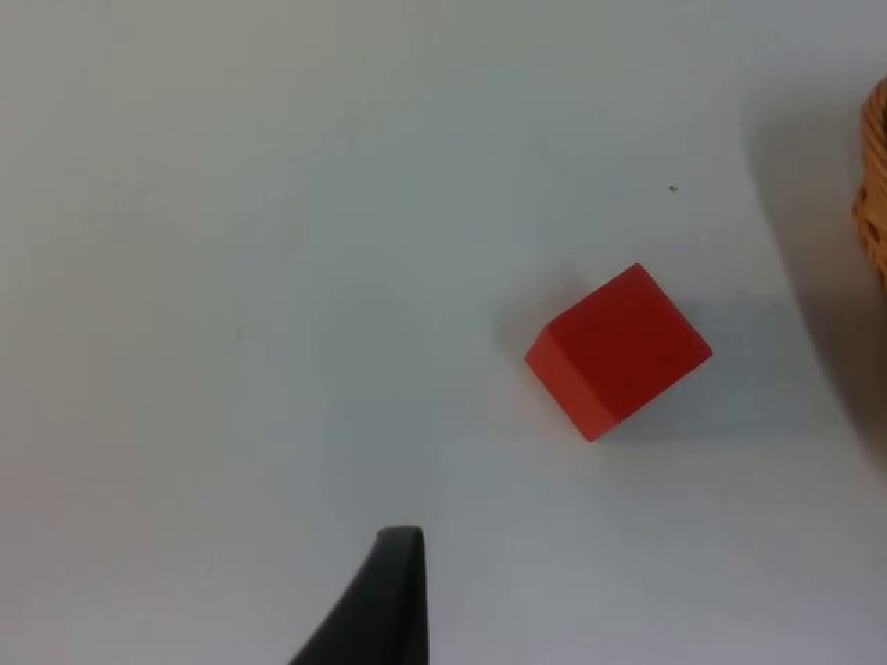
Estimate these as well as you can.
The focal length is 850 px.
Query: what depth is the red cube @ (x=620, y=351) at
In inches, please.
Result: 13.1 inches
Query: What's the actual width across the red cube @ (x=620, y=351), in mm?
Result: 65 millimeters
